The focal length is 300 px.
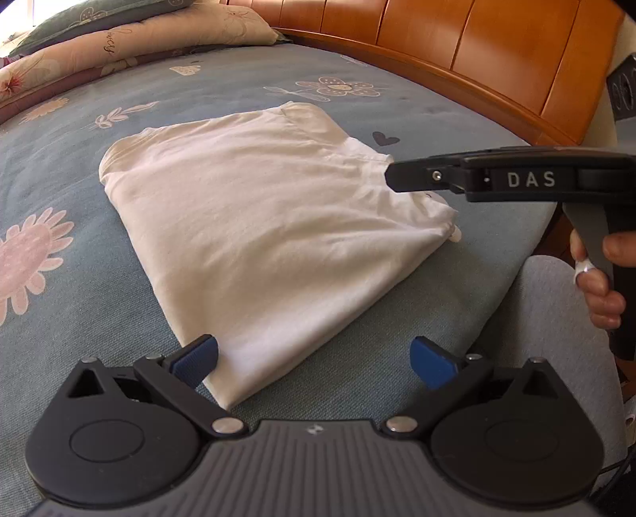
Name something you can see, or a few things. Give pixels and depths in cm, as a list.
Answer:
- shirt (270, 223): 18.7 cm

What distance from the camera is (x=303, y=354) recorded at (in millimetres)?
153

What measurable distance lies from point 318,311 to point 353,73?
2.192ft

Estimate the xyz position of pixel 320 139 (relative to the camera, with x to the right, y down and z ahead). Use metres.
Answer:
(0.006, -0.132, 0.286)

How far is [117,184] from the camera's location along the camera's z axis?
20.3 cm

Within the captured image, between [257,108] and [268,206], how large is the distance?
0.259 m

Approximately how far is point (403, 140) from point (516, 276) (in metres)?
0.228

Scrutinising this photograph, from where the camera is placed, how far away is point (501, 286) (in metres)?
0.219

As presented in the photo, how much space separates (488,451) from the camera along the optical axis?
46 millimetres

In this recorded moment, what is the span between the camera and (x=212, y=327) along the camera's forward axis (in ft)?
0.482

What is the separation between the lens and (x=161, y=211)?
183mm

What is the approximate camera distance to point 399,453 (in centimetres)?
5.1

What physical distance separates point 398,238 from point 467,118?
1.591 feet

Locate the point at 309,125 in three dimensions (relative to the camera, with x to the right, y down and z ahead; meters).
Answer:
(-0.007, -0.155, 0.297)

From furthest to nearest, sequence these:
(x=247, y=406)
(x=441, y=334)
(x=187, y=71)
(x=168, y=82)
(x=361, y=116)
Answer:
(x=187, y=71) > (x=168, y=82) > (x=361, y=116) > (x=441, y=334) > (x=247, y=406)

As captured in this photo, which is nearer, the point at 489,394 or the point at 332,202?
the point at 489,394

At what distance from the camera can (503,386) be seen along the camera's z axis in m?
0.078

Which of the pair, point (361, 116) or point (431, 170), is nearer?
point (431, 170)
